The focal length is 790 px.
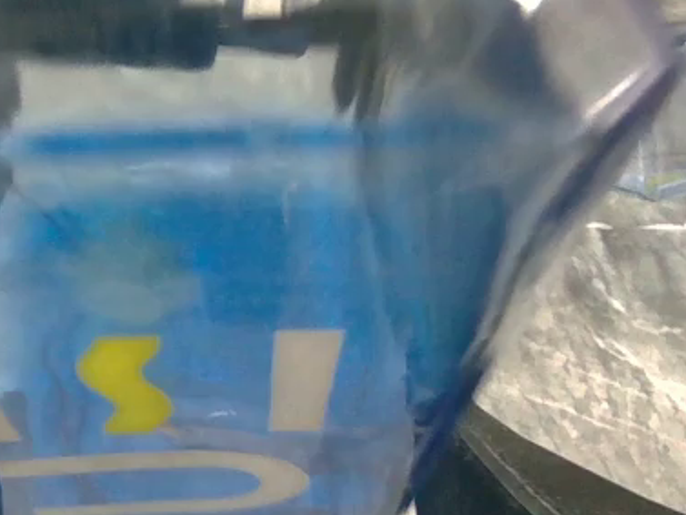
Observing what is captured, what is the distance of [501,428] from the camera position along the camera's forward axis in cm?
11.5

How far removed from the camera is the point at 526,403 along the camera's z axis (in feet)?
1.07

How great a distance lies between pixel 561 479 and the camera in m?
0.10

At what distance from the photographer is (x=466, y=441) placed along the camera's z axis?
114mm

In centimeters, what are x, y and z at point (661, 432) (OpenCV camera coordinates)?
(12.4, 6.9, 32.4)

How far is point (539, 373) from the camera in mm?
335

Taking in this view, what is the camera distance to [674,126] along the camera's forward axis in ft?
1.04

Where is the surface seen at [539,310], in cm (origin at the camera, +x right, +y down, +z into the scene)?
(8.4, 2.3, 35.3)

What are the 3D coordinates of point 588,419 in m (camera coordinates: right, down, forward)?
(0.097, 0.065, 0.325)

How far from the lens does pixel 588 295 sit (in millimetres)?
357

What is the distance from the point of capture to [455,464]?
4.64 inches

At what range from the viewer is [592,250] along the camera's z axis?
0.37 m
